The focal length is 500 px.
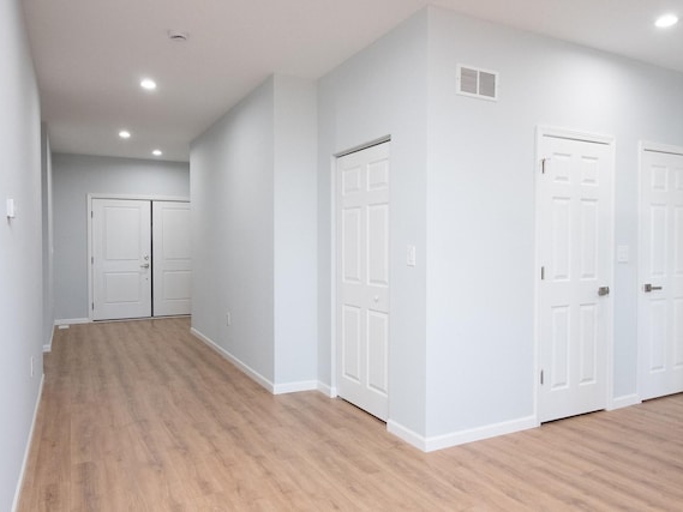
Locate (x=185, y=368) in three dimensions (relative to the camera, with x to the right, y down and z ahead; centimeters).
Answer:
(-166, 120, 525)

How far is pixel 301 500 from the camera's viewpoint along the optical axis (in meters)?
2.52

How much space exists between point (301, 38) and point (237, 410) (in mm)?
2875

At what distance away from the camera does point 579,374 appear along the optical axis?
370 cm

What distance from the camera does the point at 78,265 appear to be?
27.1ft

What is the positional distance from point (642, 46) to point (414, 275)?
8.24 feet

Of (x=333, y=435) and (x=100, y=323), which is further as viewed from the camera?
(x=100, y=323)

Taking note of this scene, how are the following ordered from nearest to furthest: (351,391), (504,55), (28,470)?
(28,470) < (504,55) < (351,391)

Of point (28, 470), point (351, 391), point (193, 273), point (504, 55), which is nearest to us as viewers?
point (28, 470)

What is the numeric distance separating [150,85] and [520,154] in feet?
11.2

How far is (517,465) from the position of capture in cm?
288

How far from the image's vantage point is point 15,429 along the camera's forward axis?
2484 millimetres

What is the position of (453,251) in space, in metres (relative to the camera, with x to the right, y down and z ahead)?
(0.71, -0.03, 3.17)

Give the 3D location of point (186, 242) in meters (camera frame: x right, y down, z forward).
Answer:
(-2.84, -0.24, 9.07)

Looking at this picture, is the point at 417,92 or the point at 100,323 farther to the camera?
the point at 100,323

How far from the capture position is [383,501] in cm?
250

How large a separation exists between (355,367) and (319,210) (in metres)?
1.42

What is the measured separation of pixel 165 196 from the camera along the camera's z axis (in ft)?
29.1

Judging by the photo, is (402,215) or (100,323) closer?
(402,215)

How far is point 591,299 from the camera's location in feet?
12.4

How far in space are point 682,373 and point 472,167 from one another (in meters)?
2.90

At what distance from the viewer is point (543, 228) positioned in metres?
3.51

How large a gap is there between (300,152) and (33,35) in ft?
7.07
